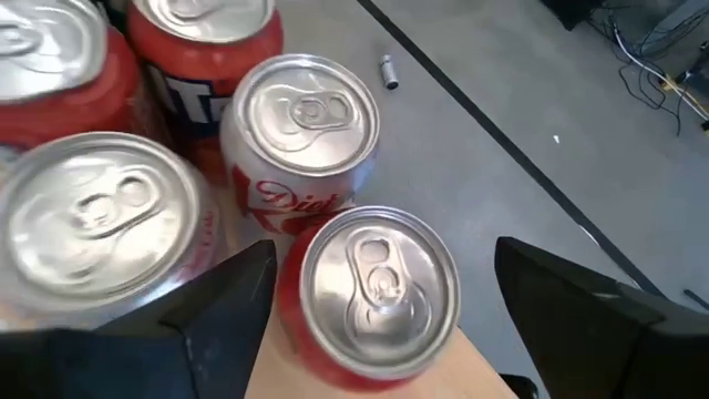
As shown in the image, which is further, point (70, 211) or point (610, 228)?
point (610, 228)

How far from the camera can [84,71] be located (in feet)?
0.390

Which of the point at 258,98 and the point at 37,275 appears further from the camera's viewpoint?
the point at 258,98

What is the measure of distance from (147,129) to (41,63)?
44mm

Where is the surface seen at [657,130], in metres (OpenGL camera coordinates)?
(1.688, 0.382, -1.964)

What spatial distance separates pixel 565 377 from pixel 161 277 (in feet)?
0.346

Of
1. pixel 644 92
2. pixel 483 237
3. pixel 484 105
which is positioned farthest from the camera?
pixel 644 92

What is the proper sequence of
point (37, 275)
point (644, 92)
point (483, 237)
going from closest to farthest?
point (37, 275) < point (483, 237) < point (644, 92)

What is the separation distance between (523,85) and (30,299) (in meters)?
2.076

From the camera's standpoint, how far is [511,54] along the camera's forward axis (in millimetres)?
1906

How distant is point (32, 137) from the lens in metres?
0.117

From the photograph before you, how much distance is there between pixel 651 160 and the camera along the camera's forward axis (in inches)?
72.89

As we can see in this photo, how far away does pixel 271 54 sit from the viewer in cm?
15.7

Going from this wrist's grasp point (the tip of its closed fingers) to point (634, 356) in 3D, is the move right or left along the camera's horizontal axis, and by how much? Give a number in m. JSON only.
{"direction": "right", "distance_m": 0.038}

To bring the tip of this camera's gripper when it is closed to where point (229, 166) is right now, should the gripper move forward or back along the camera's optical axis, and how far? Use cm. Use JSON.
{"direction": "forward", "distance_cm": 2.8}

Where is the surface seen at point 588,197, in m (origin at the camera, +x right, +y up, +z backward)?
(1.084, 0.008, -1.632)

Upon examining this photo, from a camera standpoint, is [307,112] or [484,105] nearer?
[307,112]

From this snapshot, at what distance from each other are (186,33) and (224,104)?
0.106 feet

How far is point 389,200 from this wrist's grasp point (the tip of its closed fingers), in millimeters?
1266

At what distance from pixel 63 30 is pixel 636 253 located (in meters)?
2.007

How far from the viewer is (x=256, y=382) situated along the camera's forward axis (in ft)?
0.663

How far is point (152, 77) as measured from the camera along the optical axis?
0.491ft

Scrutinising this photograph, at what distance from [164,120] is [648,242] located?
2.048 m

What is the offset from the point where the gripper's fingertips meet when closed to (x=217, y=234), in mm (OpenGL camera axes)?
(-56, 7, -12)

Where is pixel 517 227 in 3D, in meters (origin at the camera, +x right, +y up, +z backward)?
(0.679, -0.115, -1.466)

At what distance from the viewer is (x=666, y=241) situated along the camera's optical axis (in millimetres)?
1643

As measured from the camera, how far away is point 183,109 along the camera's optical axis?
6.38 inches
